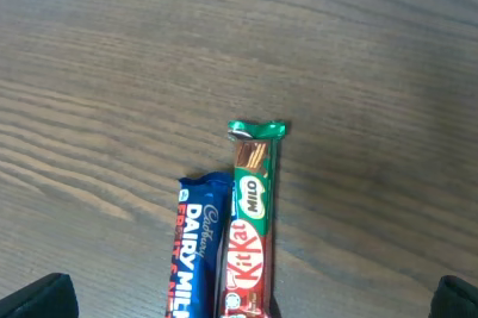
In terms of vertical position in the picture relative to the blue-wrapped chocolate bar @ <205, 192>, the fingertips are further down.
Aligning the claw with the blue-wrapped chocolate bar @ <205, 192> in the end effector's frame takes 2.8 cm left and 5.7 cm down.
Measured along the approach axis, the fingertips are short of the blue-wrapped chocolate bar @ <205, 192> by 14.4 cm.
